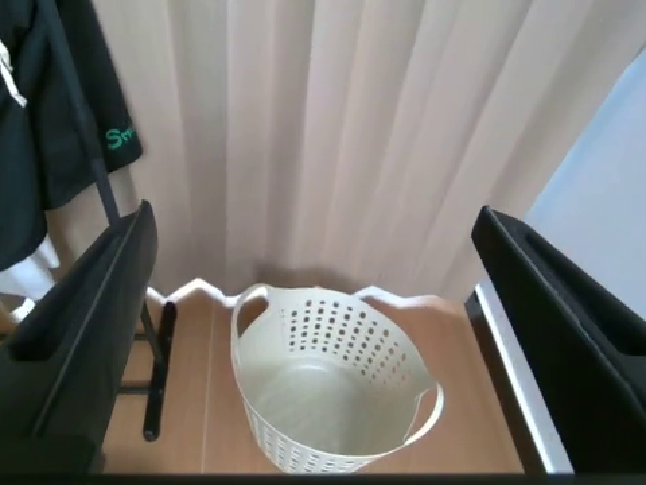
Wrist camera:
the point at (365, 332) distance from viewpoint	43.5 in.
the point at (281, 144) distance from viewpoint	37.6 in.
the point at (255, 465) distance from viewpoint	41.6 in.
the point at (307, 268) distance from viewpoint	52.1 in.
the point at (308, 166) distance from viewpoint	39.6 in.
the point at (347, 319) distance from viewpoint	44.1 in.
